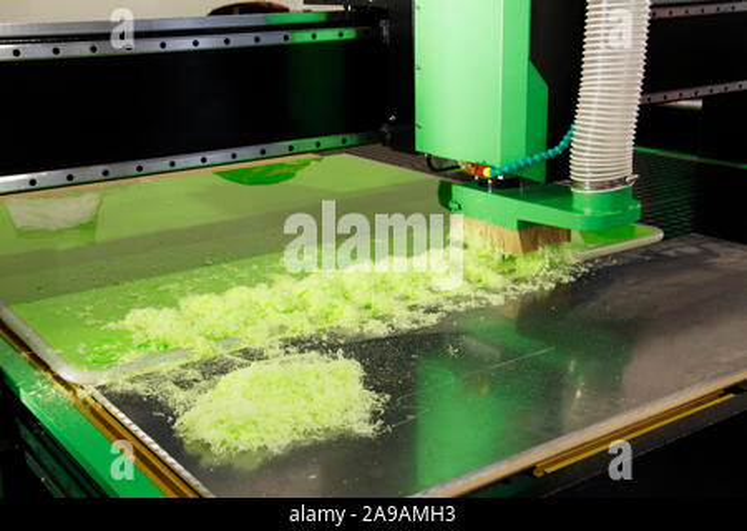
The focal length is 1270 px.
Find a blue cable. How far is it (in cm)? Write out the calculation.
Pixel: (535, 156)
Endpoints: (492, 176), (571, 140)
Apparent span = √((571 − 492)² + (176 − 140)²) = 87 px
Physical span ≈ 13.9 cm
Distance = focal length × physical span / apparent span = 1270 × 13.9 / 87 = 202.9 cm
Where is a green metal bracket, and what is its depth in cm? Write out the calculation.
Pixel: (541, 206)
Endpoints: (439, 199), (639, 213)
Apparent span = √((639 − 439)² + (213 − 199)²) = 200 px
Physical span ≈ 32.3 cm
Distance = focal length × physical span / apparent span = 1270 × 32.3 / 200 = 205.1 cm
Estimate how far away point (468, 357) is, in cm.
186.3
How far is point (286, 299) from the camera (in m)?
2.05
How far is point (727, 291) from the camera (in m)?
2.08
